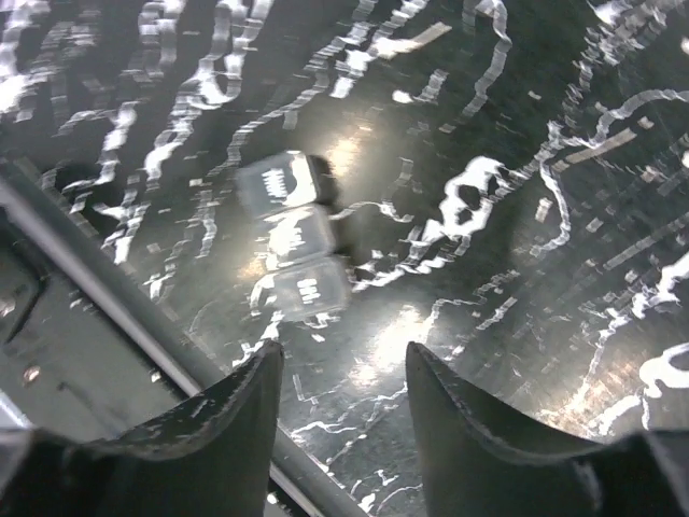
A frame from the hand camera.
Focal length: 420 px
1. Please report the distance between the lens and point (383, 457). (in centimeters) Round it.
25 cm
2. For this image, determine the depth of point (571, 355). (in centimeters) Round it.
21 cm
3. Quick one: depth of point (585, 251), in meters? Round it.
0.20 m
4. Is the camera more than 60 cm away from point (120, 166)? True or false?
false
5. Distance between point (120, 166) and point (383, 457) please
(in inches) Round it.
10 in
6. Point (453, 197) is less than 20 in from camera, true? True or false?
true
